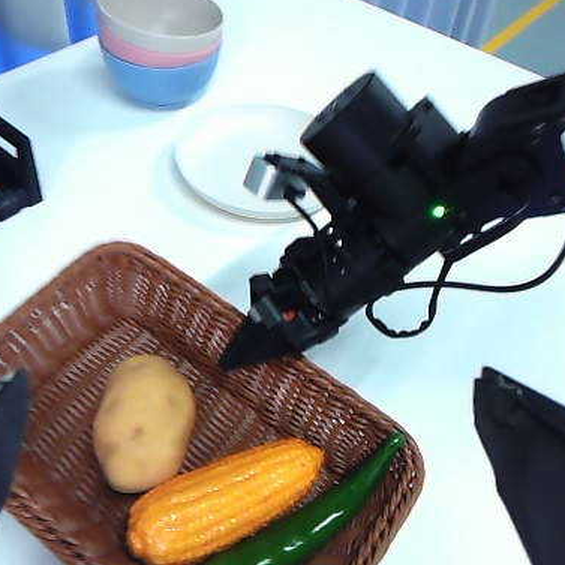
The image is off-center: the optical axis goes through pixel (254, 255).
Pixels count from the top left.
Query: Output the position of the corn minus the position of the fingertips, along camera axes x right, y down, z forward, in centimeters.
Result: [-2.1, 13.1, 30.2]
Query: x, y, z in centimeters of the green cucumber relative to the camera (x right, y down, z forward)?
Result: [2.2, 18.0, 43.5]
